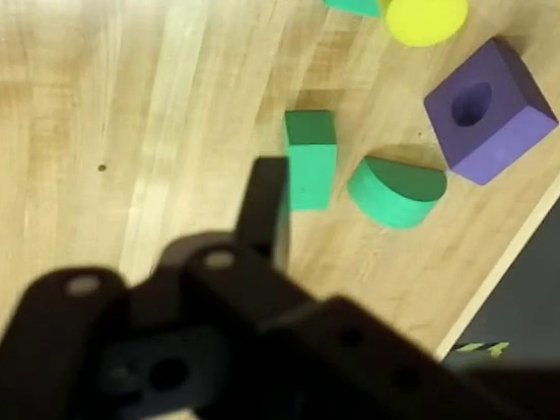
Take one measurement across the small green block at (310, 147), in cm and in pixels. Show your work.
Physical size ≈ 7.8 cm
Endpoints: (309, 110), (313, 209)
Size in pixels = √((313 - 309)² + (209 - 110)²) = 99 px
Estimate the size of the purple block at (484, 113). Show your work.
Physical size ≈ 8.3 cm
Endpoints: (441, 148), (532, 76)
Size in pixels = √((532 - 441)² + (148 - 76)²) = 116 px
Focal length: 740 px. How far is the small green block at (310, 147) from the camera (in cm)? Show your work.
Distance from the camera = focal length × physical size / size in pixels = 740 × 7.8 / 99 = 58.3 cm
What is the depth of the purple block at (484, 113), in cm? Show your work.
Distance from the camera = focal length × physical size / size in pixels = 740 × 8.3 / 116 = 52.9 cm
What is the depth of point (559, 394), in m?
0.089
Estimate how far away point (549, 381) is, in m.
0.091
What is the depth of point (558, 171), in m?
0.671
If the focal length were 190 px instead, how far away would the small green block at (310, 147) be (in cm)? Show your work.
Distance from the camera = focal length × physical size / size in pixels = 190 × 7.8 / 99 = 15.0 cm
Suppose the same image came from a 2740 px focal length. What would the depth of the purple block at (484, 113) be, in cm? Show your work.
Distance from the camera = focal length × physical size / size in pixels = 2740 × 8.3 / 116 = 196.1 cm
